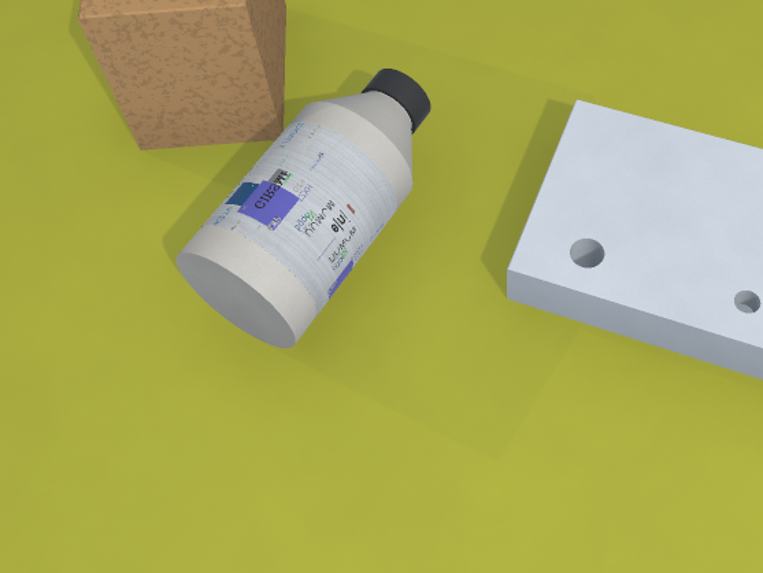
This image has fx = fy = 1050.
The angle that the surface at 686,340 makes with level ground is 90°.
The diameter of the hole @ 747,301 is 1 cm.
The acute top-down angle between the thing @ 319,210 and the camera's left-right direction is 56°.
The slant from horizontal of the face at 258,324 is 90°.
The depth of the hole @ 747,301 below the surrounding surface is 1 cm.
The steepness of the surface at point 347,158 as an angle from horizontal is 25°.
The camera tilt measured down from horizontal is 60°.
